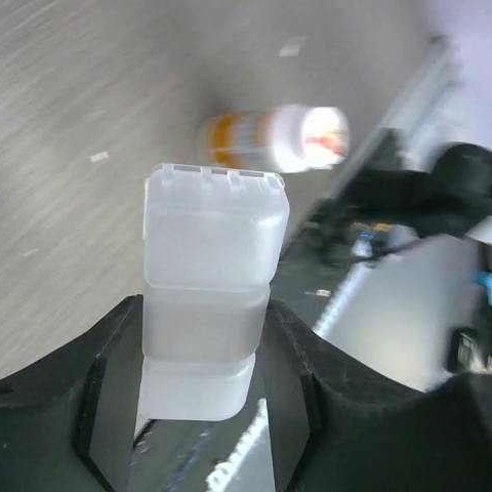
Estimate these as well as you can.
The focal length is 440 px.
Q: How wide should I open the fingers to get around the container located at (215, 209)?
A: 36 mm
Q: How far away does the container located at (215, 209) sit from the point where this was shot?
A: 113 mm
